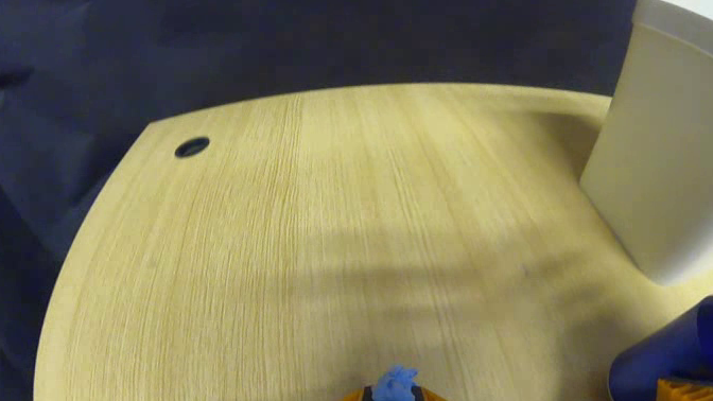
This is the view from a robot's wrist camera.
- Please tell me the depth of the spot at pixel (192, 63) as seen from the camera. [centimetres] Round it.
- Estimated at 37 cm.
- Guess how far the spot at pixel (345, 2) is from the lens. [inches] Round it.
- It's roughly 15 in from the lens.
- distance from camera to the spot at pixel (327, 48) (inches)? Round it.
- About 16 in.
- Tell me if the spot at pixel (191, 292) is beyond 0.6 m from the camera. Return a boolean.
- false
